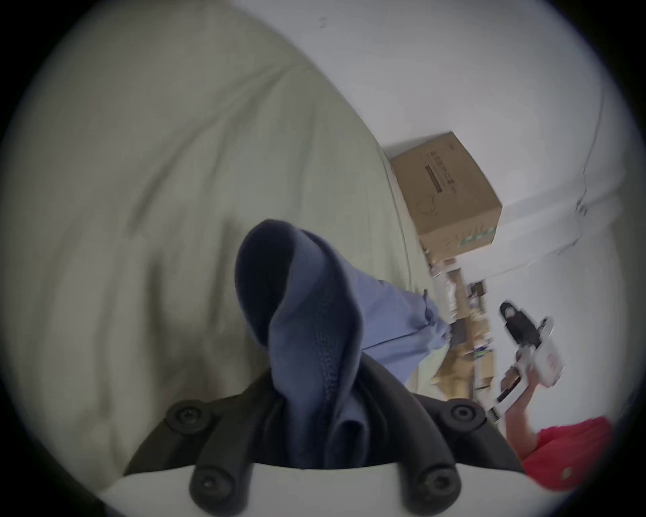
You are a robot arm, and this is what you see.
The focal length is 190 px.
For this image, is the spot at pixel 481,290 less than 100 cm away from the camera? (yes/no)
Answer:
no
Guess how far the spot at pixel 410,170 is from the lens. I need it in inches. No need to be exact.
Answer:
41 in
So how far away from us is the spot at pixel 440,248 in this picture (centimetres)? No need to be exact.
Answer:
101 cm
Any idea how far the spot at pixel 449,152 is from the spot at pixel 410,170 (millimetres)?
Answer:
285 mm
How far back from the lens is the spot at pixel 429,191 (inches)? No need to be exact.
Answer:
36 in
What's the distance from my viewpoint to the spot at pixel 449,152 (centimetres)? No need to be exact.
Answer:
88 cm
